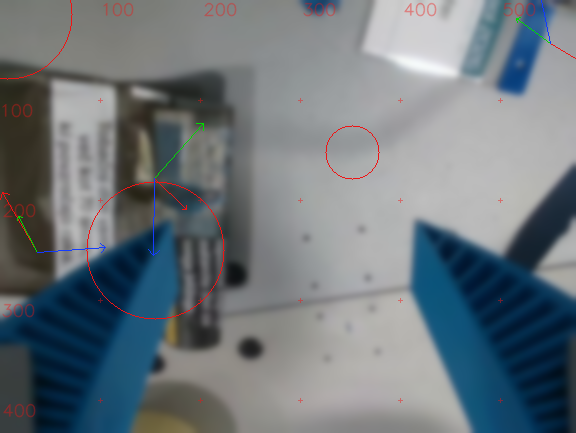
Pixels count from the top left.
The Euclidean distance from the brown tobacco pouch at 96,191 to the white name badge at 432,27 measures 0.22 m.
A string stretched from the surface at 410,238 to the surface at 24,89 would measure 0.25 m.
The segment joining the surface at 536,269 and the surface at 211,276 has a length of 0.22 m.
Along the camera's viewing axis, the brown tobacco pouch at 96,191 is 0.37 m out.
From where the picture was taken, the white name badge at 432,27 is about 0.33 m away.
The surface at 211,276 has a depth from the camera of 0.35 m.
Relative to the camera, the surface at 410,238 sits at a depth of 0.39 m.
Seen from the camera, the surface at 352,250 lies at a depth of 0.39 m.
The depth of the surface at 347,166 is 0.37 m.
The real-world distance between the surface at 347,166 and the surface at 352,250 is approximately 0.06 m.
